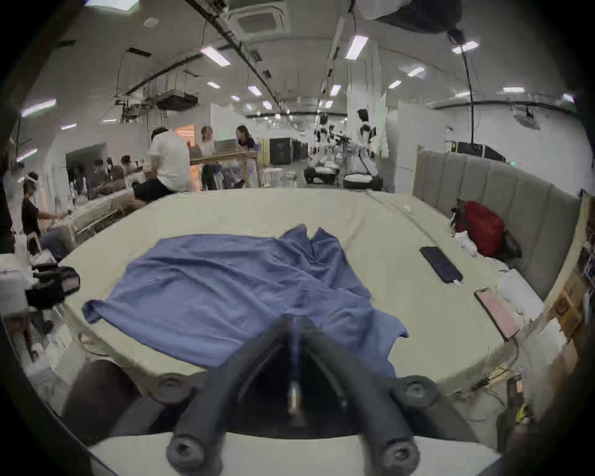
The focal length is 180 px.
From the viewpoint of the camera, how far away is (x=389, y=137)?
2.855m

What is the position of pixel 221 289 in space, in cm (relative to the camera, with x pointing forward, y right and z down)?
(32.3, -15.1, 10.2)

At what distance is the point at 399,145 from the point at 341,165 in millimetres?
1497

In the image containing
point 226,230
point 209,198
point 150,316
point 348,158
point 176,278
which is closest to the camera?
point 150,316

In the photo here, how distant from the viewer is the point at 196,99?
15.934 ft

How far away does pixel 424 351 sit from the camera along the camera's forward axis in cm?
20.2

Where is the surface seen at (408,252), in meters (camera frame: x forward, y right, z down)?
(0.462, 0.332, 0.042)

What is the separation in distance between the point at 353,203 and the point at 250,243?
1.979 ft

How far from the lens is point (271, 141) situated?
23.491ft

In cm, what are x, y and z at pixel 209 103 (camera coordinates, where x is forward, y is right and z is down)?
(505.0, -346.0, -530.1)

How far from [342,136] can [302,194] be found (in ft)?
6.984

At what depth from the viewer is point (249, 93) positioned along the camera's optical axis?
5900 millimetres

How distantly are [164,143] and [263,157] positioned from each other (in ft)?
22.298

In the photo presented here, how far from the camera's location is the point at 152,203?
105.2 cm

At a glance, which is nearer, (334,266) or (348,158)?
(334,266)

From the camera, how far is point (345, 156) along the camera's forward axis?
3.575 meters

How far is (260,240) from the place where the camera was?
510 millimetres

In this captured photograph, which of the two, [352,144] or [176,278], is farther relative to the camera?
[352,144]

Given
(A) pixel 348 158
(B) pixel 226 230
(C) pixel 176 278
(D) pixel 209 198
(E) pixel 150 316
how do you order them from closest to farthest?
(E) pixel 150 316
(C) pixel 176 278
(B) pixel 226 230
(D) pixel 209 198
(A) pixel 348 158

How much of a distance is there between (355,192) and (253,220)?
0.745 metres

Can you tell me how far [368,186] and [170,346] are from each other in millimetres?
3122

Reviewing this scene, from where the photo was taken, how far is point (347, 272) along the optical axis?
38.2cm
